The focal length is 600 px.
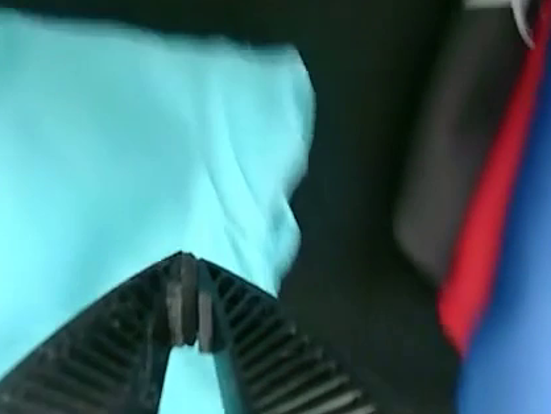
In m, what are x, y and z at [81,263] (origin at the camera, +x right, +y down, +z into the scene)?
(-0.066, 0.019, 0.199)

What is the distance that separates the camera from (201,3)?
0.187 m

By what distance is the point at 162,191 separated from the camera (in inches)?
7.77

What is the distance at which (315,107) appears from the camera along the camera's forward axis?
197 millimetres

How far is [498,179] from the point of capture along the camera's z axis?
0.602ft

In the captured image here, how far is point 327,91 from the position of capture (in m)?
0.196

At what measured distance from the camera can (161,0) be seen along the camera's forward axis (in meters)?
0.186

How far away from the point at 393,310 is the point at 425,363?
0.022 m

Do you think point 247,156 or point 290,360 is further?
point 247,156

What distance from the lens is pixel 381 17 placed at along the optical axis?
194mm

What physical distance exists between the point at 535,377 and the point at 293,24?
0.400 ft

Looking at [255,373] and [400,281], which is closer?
[255,373]

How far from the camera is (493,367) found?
0.172 m

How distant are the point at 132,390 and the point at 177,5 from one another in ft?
0.437

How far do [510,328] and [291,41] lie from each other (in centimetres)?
10.5

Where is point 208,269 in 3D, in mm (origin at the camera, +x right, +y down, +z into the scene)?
(-14, 13, 124)
